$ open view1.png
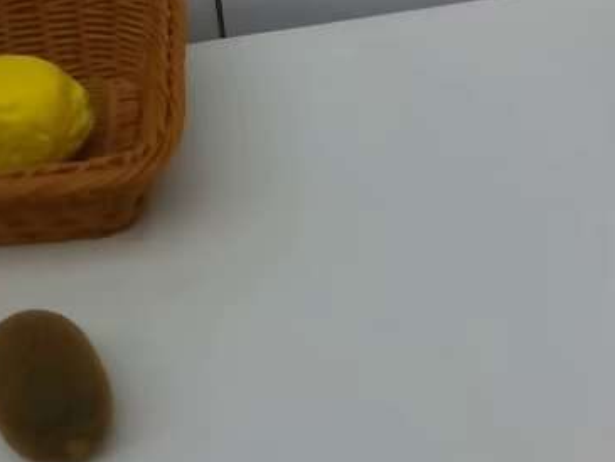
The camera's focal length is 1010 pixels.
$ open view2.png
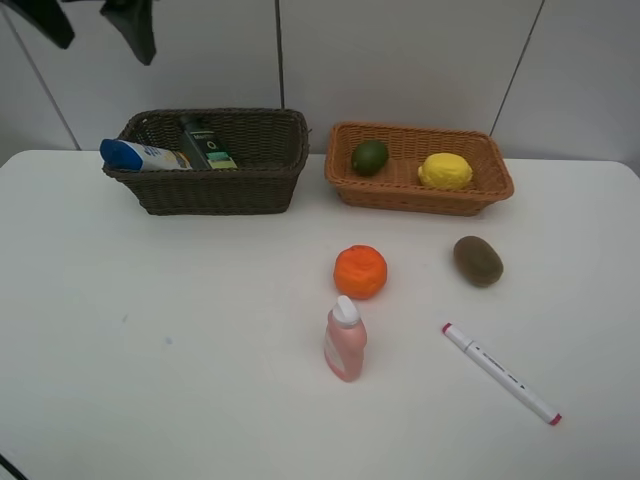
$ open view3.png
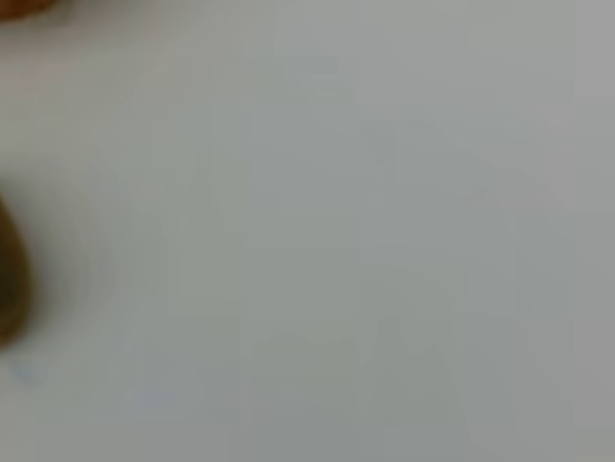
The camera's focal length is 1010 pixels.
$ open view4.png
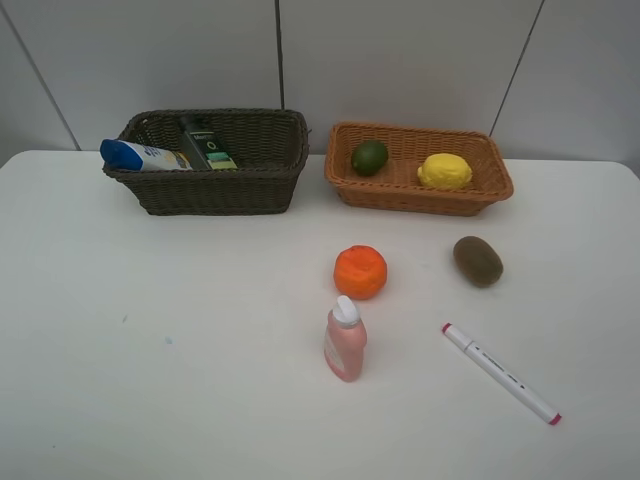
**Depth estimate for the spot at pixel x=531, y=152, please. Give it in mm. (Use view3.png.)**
Roughly 419 millimetres.

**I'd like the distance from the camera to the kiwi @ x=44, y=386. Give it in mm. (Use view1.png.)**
Roughly 422 millimetres.

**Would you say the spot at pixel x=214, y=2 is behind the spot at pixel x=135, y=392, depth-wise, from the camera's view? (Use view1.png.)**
Yep.

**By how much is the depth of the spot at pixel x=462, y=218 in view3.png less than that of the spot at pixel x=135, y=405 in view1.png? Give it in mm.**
62 millimetres.

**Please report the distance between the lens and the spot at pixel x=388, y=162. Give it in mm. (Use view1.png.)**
Roughly 597 millimetres.

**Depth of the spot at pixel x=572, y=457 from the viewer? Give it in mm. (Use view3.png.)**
Roughly 359 millimetres.

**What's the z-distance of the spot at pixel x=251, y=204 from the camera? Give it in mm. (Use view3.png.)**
Roughly 400 millimetres.

